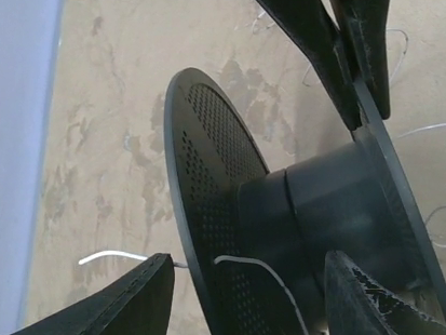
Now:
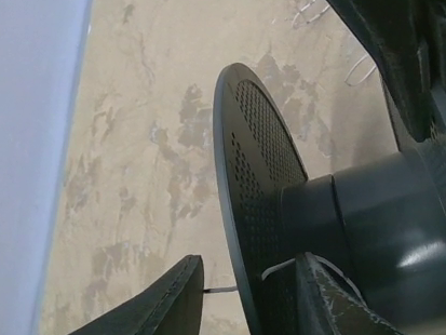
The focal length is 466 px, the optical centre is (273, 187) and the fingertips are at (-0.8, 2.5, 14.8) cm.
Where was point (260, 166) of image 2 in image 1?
[215, 163]
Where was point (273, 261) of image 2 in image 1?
[222, 251]
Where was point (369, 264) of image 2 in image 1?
[319, 250]
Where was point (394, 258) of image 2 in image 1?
[344, 244]
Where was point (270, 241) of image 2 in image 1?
[225, 232]
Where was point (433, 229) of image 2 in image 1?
[379, 215]
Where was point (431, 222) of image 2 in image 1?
[377, 208]
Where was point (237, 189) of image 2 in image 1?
[187, 182]
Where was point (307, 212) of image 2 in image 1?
[264, 204]
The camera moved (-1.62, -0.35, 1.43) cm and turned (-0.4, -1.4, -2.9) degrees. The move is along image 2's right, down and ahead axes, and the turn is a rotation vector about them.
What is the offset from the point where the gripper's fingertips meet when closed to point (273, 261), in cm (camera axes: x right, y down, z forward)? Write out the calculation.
Same point in image 1: (222, 251)
Lens distortion: small
Without the rotation = (222, 251) rotated by (0.4, 1.4, 2.9) degrees = (230, 245)
Disparity in x = 230 - 273 = -43 px
Pixels from centre = 230 - 273 = -43 px
Depth = (focal length × move right - pixels from centre × move ahead) / disparity = (466 × (-1.62) - (-43) × 1.43) / (-43) = (-754.92 - (-61.49)) / (-43) = -693.43 / (-43) = 16.1 cm
Right of the camera = (x - centre x) × depth / focal length = (273 - 273) × 16.1 / 466 = 0.0 cm
Down from the camera = (y - centre y) × depth / focal length = (261 - 187) × 16.1 / 466 = 2.6 cm
From the fingertips = (right, down, depth) - fingertips = (0.0, 2.6, 16.1) - (-0.8, 2.5, 14.8) = (0.8, 0.1, 1.3) cm
Between the fingers? maybe
